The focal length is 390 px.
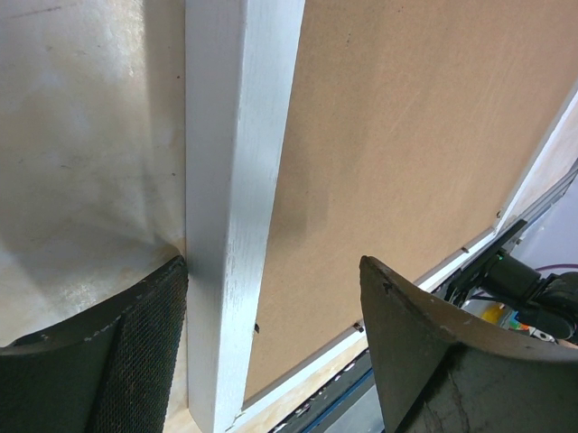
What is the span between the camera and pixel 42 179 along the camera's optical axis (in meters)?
0.098

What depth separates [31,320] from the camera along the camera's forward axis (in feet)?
0.387

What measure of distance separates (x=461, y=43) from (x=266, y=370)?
0.658 feet

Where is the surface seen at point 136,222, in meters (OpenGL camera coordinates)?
(-0.050, -0.002, -0.125)

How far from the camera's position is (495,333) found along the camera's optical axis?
80mm

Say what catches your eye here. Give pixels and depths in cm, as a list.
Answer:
- table (21,135): 8.9 cm
- brown board (427,117): 20.0 cm

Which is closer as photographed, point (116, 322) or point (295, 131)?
point (116, 322)

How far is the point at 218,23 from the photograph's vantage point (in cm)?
9.1

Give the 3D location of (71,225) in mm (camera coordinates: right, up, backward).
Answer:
(-63, -3, -110)

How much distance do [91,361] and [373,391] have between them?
0.525 m

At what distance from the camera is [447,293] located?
517mm

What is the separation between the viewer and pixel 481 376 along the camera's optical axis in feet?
0.210

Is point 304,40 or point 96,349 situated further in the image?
point 304,40

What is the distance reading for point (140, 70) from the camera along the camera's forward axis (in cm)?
10.0

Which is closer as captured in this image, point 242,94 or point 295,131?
point 242,94

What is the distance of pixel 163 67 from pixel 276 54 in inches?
1.26

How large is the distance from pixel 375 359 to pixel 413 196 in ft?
0.439

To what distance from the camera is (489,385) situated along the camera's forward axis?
0.062 metres
